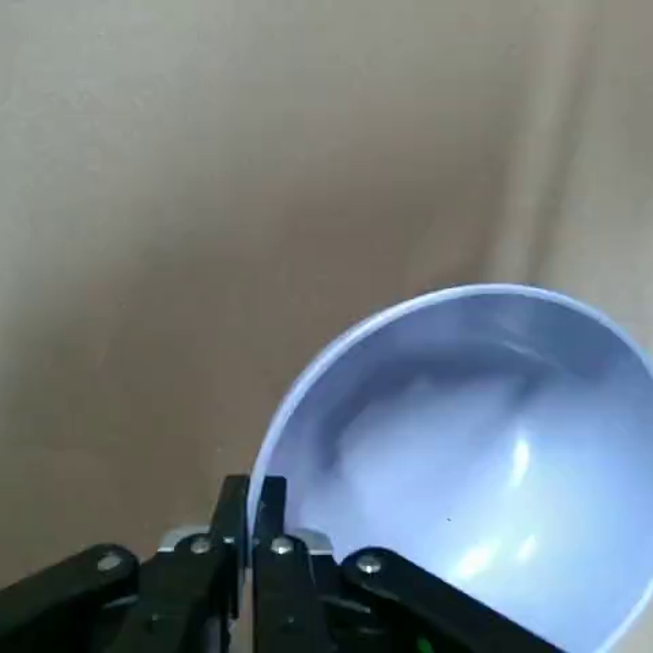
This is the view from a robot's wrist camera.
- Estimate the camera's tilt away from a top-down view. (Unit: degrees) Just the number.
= 15
